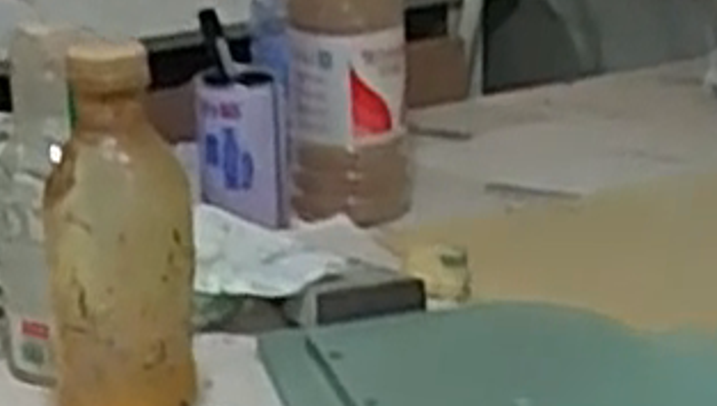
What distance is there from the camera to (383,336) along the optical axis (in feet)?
3.022

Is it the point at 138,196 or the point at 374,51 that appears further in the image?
the point at 374,51

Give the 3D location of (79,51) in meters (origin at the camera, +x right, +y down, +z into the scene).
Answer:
(-0.136, -0.073, 0.783)

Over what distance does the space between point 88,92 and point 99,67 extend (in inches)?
0.70

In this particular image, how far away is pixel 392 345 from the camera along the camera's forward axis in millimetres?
909

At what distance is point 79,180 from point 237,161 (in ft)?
1.412

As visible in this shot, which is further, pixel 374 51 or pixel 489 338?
pixel 374 51

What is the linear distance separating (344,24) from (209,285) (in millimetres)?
302

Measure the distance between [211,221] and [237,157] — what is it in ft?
0.603

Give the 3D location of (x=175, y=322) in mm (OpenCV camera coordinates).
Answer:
(-91, 59, 800)

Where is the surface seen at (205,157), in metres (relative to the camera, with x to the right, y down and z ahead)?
(-0.114, -0.034, 1.201)

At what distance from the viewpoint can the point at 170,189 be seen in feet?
2.669

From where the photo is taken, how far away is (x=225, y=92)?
118.4 cm

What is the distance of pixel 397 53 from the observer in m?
1.198

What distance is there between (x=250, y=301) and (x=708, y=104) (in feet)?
2.254

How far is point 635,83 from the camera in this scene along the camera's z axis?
5.157ft

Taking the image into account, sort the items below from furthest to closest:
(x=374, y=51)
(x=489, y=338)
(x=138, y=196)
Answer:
(x=374, y=51)
(x=489, y=338)
(x=138, y=196)

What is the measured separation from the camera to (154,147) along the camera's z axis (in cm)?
83.1

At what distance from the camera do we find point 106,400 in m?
0.824

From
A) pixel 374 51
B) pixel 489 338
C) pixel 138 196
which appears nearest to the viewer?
pixel 138 196

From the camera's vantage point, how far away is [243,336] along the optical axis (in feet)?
3.158

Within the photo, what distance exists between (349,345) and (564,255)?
38.0cm
